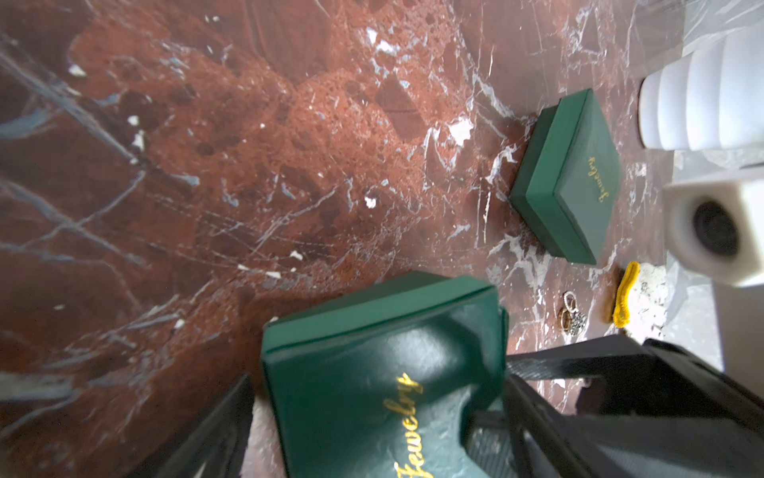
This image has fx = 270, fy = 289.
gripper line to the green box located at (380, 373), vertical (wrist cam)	Up 1.2 centimetres.
